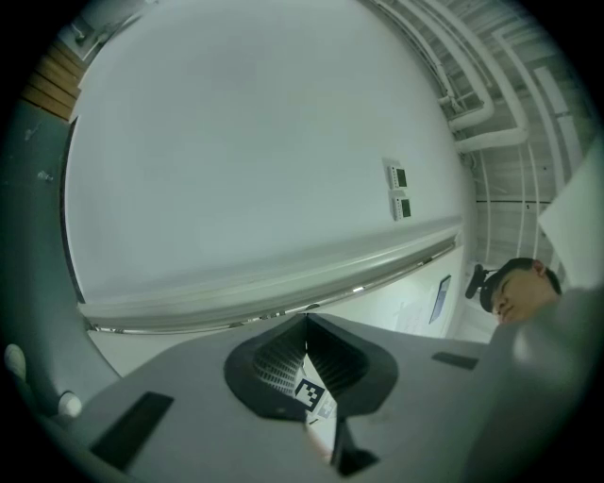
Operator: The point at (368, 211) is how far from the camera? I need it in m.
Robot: 0.426 m
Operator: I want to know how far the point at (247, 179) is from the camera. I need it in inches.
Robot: 12.8 in
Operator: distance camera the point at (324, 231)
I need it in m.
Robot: 0.392 m
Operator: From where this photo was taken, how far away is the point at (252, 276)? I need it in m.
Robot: 0.344 m
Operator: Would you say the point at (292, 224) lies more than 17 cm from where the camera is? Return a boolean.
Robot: true
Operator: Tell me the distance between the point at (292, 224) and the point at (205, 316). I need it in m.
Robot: 0.346 m
